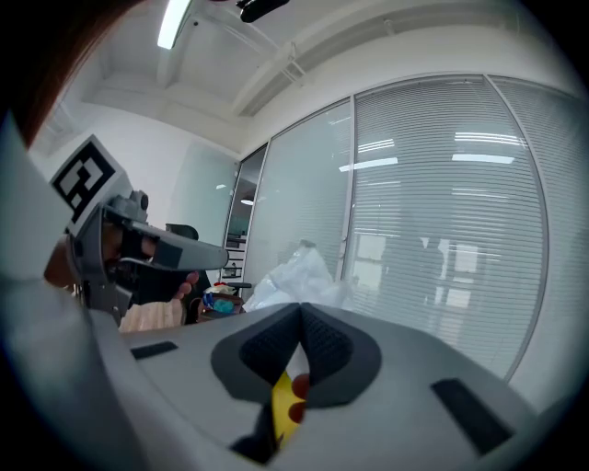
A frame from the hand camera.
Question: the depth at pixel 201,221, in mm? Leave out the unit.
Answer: 1894

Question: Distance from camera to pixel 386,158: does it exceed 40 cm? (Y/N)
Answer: Y

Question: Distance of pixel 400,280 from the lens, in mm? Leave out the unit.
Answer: 537

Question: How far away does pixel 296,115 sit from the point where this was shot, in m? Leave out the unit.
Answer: 1.306

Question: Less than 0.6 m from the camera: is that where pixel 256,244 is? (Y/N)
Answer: N

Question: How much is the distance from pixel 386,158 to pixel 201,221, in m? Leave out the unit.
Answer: 2.371

